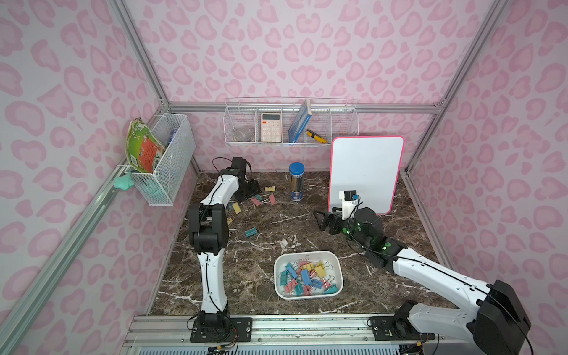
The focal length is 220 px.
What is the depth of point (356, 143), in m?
0.842
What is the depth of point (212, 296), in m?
0.633
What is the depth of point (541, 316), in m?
0.623
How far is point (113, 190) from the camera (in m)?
0.663
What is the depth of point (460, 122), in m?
0.912
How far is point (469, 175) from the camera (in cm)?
86.7
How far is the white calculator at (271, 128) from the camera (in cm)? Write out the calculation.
Real size ≈ 13.1 cm
Edges: (271, 112), (271, 143)
Size in the image = 143 - 112 = 31 px
Depth = focal length · real size / size in the image = 220 · 13.1 / 31 = 93.0 cm
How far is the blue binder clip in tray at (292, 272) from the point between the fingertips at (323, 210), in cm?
27.5
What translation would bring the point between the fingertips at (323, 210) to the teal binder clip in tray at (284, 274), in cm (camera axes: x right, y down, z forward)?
-14.2, 25.4, 6.8
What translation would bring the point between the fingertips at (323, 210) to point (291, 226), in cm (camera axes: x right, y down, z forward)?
-11.4, 9.3, 22.6
